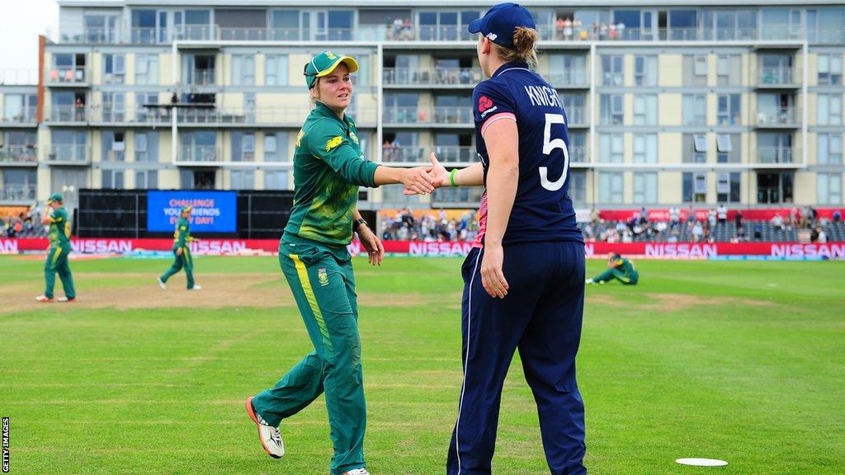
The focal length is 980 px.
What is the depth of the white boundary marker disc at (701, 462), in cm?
652.3
